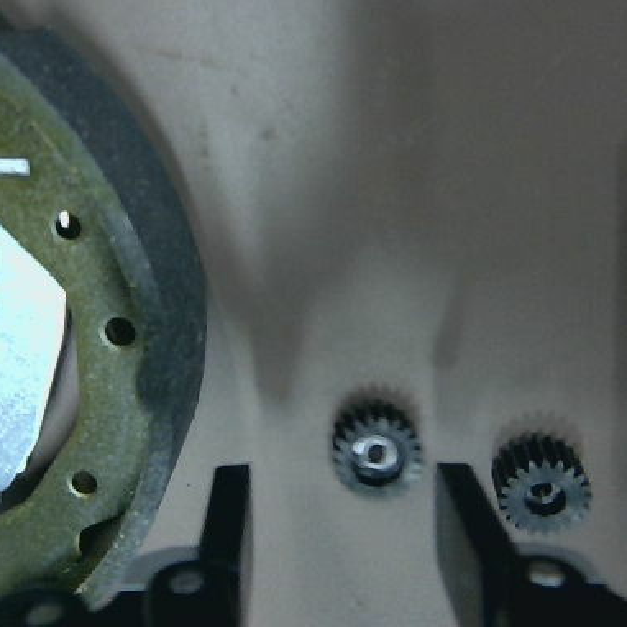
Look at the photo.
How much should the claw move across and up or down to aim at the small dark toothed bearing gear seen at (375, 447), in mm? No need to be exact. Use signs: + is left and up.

[-10, +2]

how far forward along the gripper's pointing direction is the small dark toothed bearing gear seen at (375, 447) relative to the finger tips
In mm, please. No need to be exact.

29

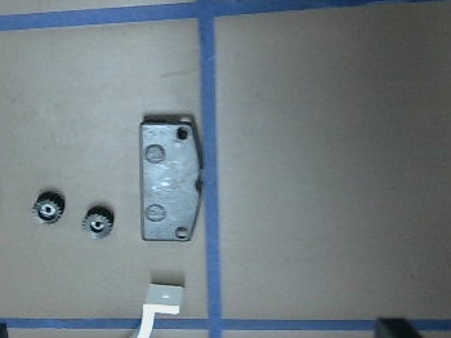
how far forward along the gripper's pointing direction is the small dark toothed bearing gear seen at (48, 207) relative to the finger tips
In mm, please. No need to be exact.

265

